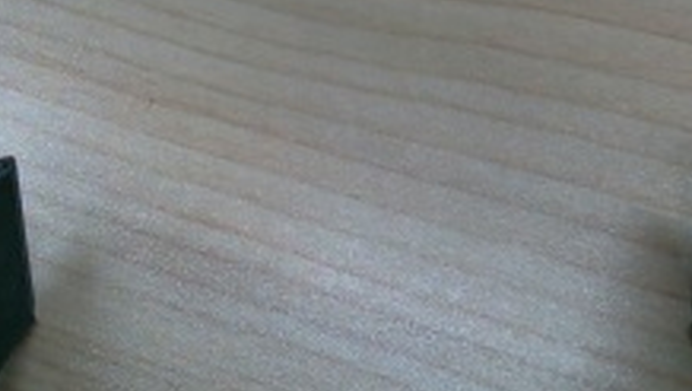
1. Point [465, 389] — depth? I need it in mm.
97 millimeters
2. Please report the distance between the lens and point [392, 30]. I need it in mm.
113 millimeters
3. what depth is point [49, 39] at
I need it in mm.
109 millimeters
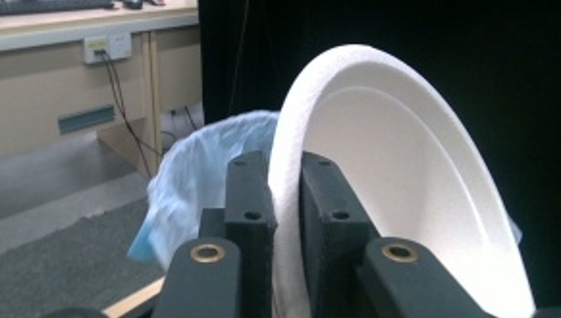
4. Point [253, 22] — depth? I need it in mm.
1422 millimeters
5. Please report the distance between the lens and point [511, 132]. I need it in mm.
1121 millimeters
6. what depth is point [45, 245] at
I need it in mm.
1412 millimeters
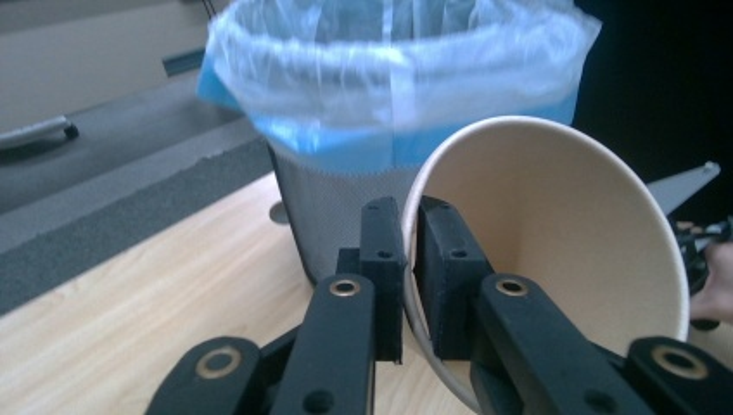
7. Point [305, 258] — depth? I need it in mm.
391 millimeters
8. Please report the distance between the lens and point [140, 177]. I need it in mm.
1489 millimeters
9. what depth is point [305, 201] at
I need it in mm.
305 millimeters
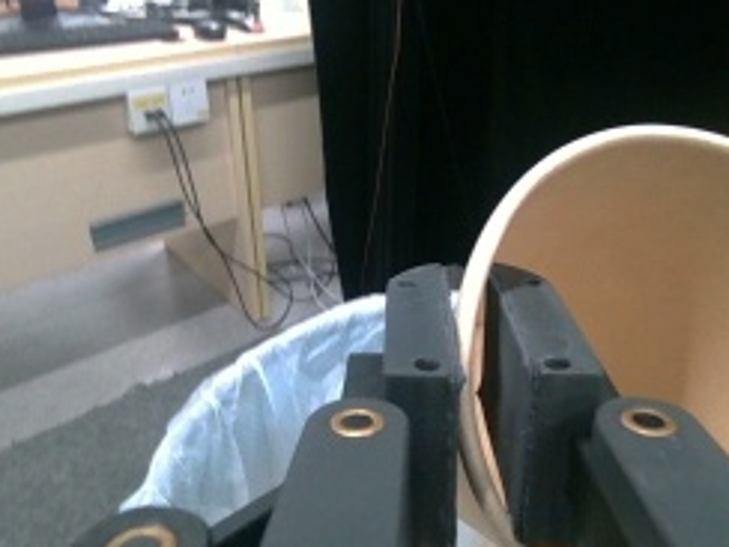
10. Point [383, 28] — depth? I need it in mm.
1268 millimeters
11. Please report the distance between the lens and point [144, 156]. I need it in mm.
1423 millimeters
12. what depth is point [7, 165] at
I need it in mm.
1264 millimeters
